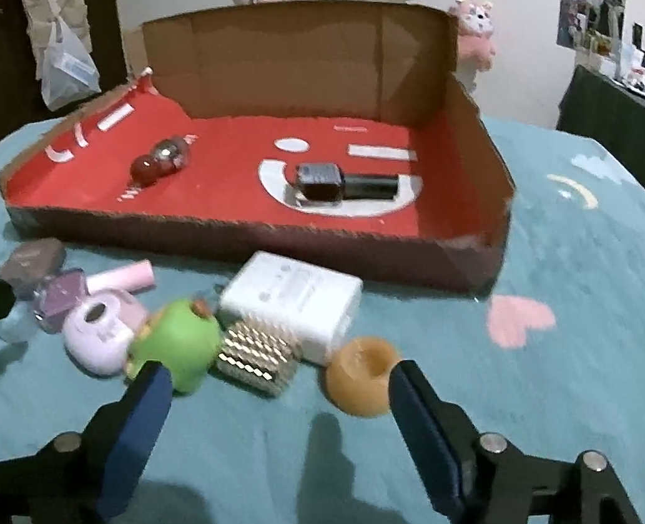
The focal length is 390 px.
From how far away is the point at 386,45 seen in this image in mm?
348

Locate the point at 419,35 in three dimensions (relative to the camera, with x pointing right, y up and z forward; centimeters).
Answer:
(10.6, 23.1, 33.4)

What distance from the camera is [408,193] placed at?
293 mm

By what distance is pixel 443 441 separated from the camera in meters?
0.076

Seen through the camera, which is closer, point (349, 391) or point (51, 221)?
point (349, 391)

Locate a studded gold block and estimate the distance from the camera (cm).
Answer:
(259, 353), 15.7 cm

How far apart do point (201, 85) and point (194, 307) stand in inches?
14.01

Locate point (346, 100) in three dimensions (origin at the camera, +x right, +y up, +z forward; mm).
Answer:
(29, 179, 397)

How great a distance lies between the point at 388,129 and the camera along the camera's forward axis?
1.291ft

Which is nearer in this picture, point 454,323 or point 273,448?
point 273,448

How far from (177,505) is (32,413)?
0.093 m

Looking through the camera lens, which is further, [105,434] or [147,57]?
[147,57]

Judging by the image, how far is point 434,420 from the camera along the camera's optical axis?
8.3cm

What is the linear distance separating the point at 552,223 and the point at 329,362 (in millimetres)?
229

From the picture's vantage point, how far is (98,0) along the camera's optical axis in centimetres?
107.1

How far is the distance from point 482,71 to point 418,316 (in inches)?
52.39

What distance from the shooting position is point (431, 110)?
38.4 centimetres

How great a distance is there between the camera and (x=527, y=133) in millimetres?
440

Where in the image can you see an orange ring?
[362,375]
